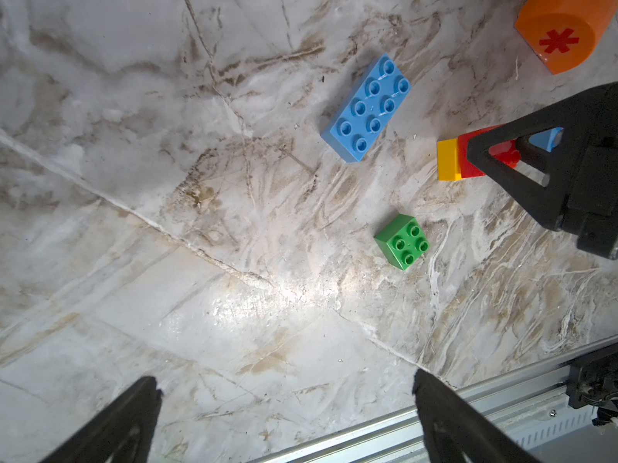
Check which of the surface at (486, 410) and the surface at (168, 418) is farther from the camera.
surface at (486, 410)
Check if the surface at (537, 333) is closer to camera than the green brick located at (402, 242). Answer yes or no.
No
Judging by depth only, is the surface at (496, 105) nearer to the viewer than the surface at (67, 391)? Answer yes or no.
No
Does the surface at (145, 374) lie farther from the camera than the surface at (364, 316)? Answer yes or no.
No
